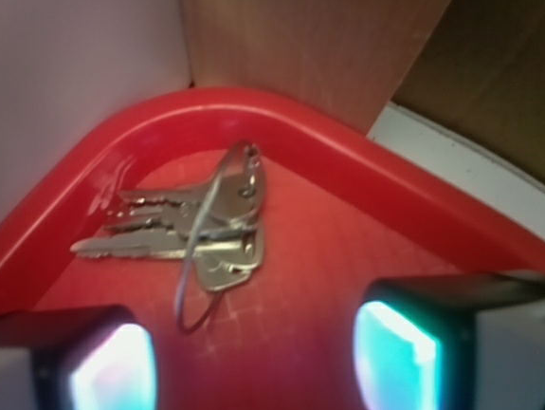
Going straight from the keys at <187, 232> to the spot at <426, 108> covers 4.4 inches.
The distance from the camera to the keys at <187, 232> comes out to 3.6 inches.
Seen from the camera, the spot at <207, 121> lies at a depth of 4.1 inches.
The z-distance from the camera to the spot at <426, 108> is 5.4 inches.
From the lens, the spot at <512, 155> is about 5.2 inches away.
